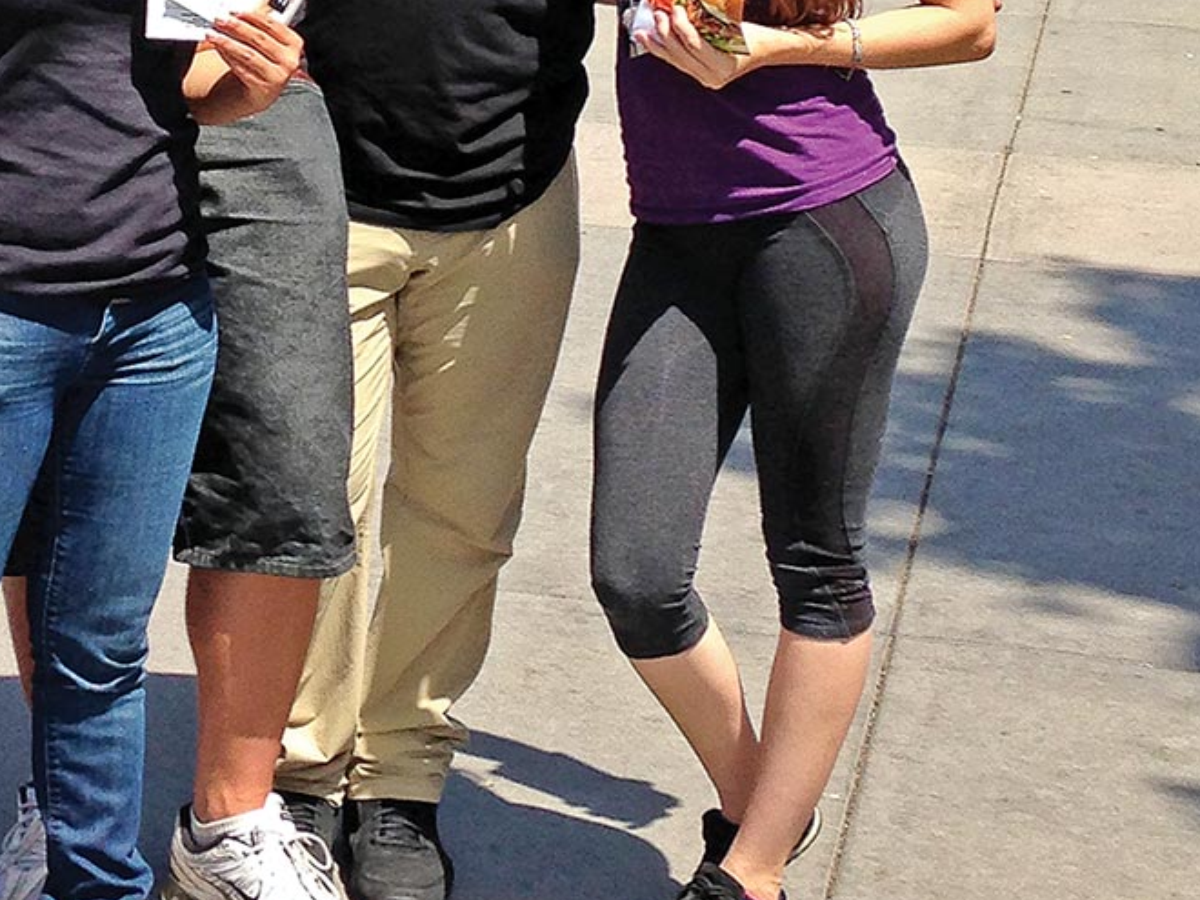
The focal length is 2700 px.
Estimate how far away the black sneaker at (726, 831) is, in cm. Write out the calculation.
Edges: (700, 835), (819, 835)
True span across the line of sight ≈ 16.7 cm
Apparent span = 819 - 700 = 119 px
Distance from the camera = focal length × true span / apparent span = 2700 × 16.7 / 119 = 378.9 cm
